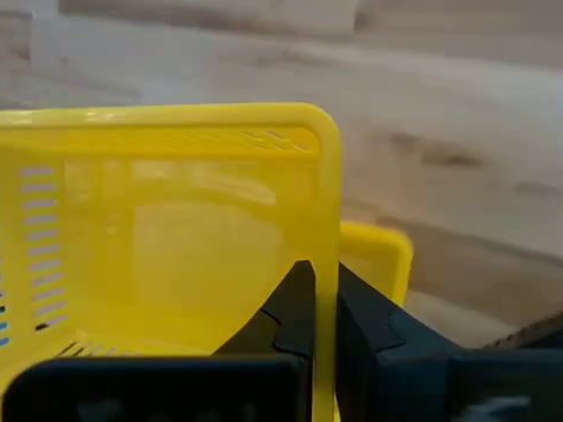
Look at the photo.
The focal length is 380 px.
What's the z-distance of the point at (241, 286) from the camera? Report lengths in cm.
18.0 centimeters
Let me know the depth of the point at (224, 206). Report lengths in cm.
17.9 centimeters
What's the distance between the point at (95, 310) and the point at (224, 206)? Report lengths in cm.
8.9 centimeters
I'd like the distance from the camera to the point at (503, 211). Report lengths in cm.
20.3 centimeters
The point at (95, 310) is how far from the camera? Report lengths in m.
0.195 meters
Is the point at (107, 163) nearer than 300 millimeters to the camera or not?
yes
